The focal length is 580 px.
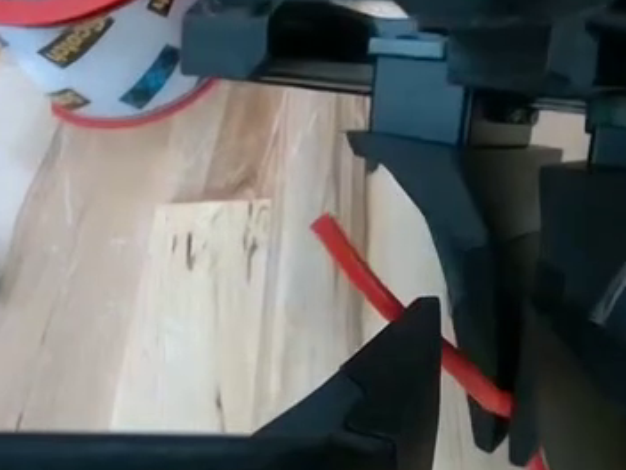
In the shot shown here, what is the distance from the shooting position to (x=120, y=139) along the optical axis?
0.823ft

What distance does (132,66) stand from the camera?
0.23 metres

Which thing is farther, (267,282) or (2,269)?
(2,269)

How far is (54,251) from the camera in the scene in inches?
9.00

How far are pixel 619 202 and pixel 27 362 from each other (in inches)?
7.51

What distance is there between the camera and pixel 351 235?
0.21m

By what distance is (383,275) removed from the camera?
200 mm

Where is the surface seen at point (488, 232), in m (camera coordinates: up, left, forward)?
(0.000, -0.036, 0.113)

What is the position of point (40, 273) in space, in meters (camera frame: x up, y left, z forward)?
(-0.013, 0.095, 0.225)

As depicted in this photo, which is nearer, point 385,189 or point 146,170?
point 385,189

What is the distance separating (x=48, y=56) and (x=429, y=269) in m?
0.16

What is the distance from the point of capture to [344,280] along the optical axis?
201mm

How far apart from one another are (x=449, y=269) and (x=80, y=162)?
0.583 feet

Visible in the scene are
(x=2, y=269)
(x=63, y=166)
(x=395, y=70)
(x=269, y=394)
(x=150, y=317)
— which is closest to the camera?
(x=395, y=70)

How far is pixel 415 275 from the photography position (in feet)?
0.65

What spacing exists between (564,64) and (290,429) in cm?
7.2

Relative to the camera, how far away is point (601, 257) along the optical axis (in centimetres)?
9.8

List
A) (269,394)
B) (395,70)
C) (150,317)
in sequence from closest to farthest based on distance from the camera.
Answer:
(395,70)
(269,394)
(150,317)

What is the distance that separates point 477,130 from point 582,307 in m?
0.04

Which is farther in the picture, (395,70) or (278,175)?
(278,175)

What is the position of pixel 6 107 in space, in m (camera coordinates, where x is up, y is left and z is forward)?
(0.055, 0.128, 0.270)

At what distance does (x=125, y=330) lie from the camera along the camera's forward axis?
8.17 inches
